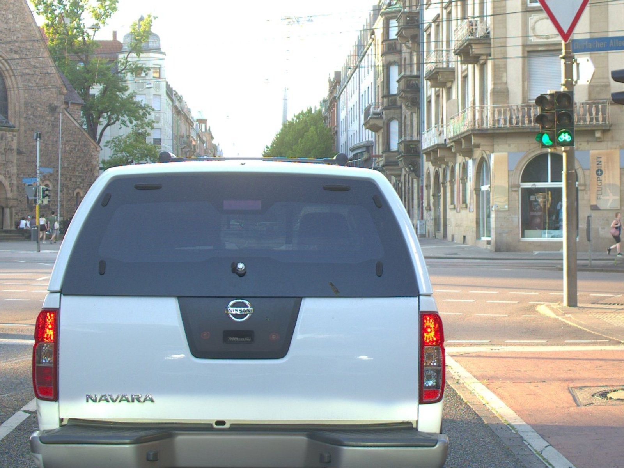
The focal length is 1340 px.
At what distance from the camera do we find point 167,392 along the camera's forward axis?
550cm

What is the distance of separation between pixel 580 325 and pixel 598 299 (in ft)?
15.2

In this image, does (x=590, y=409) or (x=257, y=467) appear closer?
(x=257, y=467)

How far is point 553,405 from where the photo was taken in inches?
411

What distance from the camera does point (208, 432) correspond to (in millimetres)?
5523

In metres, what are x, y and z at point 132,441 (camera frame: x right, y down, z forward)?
(-0.75, 0.86, 5.56)

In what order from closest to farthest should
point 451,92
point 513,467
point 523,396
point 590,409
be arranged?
point 513,467 → point 590,409 → point 523,396 → point 451,92

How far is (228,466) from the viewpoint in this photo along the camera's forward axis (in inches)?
215

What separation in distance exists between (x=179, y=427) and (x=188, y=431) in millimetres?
60

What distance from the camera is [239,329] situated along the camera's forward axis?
5.49 meters

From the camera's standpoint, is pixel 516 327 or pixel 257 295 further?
pixel 516 327

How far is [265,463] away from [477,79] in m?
55.6

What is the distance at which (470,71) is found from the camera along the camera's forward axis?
6130 centimetres

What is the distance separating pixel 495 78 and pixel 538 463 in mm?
47573

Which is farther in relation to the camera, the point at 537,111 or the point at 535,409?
the point at 537,111

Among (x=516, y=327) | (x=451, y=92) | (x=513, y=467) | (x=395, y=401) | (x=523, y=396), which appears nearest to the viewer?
(x=395, y=401)

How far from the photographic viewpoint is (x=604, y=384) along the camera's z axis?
11.4 meters

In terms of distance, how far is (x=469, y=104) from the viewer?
201ft

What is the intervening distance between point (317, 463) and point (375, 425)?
0.30 m

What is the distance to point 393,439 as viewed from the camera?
5497 millimetres

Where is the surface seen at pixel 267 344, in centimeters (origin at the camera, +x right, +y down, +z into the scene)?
(-18, 45, 549)

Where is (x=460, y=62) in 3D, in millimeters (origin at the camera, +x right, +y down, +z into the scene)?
(7222, -8281, 65039)

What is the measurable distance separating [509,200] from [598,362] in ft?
127
